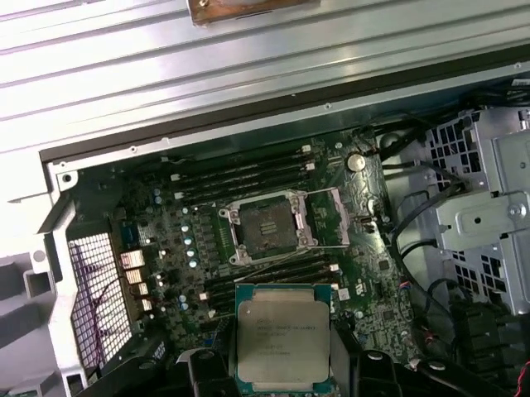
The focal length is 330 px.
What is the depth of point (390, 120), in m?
0.39
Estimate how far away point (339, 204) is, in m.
0.32
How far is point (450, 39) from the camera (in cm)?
39.5
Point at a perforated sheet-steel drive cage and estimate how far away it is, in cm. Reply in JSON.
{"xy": [100, 318], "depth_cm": 28.7}
